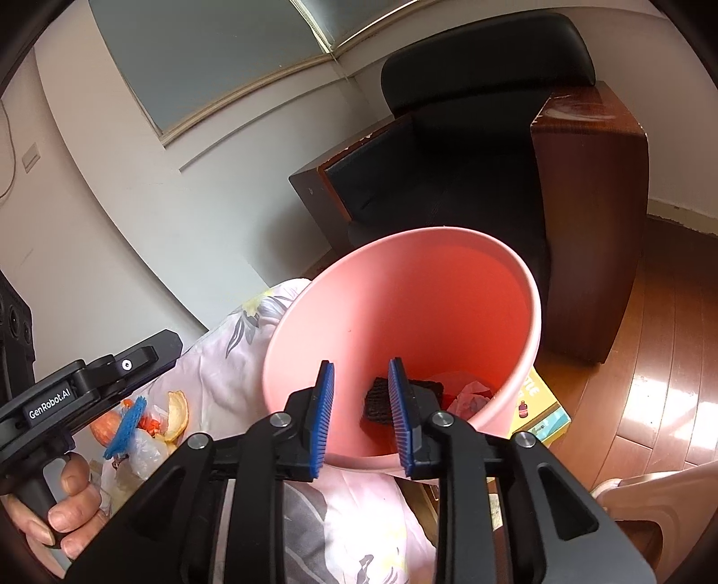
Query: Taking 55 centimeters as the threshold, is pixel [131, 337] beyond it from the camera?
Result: yes
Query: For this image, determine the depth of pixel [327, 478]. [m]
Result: 0.175 meters
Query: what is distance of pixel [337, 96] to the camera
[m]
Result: 1.152 meters
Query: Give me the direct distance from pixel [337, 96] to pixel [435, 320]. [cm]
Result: 136.2 centimeters
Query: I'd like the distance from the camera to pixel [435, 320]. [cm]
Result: 31.5 centimeters
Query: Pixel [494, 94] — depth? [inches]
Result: 23.7 inches
